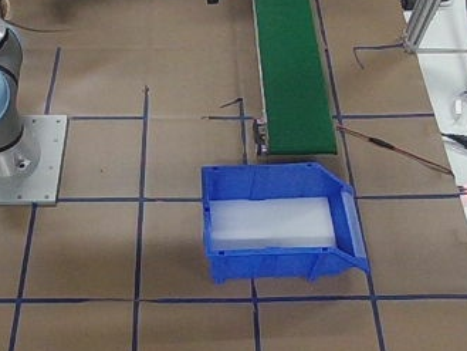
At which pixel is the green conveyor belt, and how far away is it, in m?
(295, 97), 1.236 m
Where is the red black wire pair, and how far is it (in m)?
(378, 142), 1.255 m
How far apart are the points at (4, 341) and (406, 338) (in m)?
0.78
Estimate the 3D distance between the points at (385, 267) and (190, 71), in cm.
69.9
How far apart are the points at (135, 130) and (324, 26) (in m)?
0.62
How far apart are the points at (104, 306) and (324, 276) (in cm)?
45.5
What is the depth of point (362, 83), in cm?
135.2
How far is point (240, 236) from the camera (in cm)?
110.2
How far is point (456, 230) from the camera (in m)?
1.13
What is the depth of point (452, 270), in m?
1.09
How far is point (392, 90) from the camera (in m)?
1.34
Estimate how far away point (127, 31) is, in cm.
145.4
